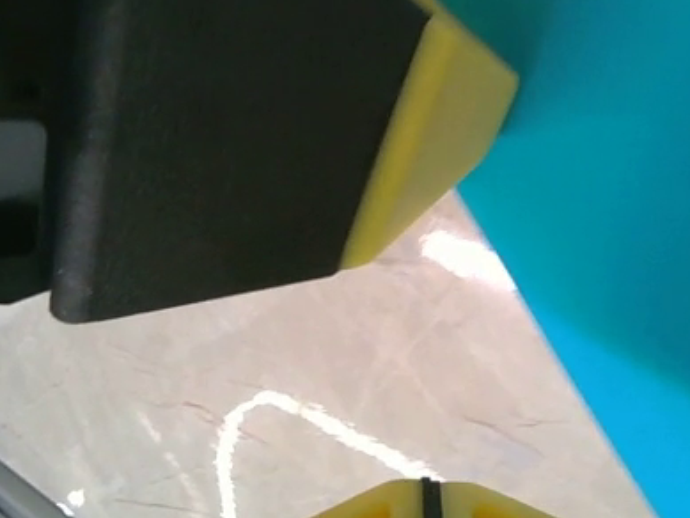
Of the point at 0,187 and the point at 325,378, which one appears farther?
the point at 325,378

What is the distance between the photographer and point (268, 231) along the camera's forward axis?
3.34 inches

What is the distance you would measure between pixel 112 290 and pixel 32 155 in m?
0.017

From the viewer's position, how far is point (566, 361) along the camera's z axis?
12.3cm

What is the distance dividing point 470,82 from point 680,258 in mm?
44

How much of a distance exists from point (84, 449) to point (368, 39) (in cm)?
23.2

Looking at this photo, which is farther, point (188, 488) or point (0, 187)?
point (188, 488)

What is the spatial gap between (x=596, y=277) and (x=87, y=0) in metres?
0.085

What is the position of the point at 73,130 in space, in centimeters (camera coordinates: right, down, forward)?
(-2.7, -1.3, 7.3)

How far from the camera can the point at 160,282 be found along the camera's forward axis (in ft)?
0.275

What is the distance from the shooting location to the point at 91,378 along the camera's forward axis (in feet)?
0.794

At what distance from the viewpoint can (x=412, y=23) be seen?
76 millimetres

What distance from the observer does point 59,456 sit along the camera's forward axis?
280 mm

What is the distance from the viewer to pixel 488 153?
0.394 feet

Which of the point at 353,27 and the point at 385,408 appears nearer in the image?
the point at 353,27

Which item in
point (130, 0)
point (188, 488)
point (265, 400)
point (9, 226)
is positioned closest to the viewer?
point (130, 0)

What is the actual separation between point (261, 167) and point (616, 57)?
0.058 m

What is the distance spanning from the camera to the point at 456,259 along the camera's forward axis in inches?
5.20

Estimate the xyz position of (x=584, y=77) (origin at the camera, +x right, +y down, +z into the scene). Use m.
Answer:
(0.037, -0.028, 0.104)

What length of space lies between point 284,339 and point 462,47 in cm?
10.5

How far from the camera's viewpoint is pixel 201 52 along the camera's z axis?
70 mm

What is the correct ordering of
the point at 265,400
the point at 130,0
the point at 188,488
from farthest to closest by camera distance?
1. the point at 188,488
2. the point at 265,400
3. the point at 130,0

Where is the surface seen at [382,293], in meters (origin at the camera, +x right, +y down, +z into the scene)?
(0.008, 0.007, 0.147)
